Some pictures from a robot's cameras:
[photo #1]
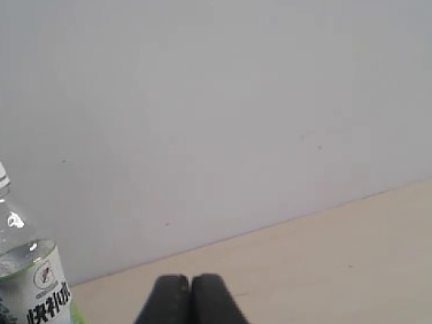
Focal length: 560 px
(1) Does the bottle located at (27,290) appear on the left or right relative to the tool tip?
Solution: left
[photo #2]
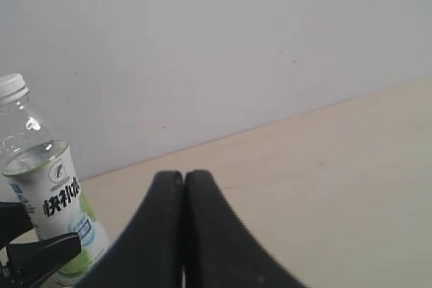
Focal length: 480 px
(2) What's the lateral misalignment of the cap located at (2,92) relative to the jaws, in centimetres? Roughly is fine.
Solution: 16 left
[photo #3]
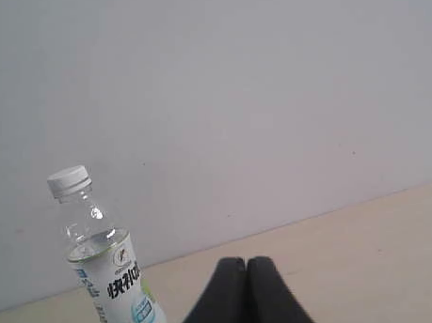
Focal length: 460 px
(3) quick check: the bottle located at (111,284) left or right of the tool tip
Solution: left
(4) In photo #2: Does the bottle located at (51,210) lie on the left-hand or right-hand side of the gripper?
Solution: left
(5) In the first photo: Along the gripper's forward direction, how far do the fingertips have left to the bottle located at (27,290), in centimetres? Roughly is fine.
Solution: 30
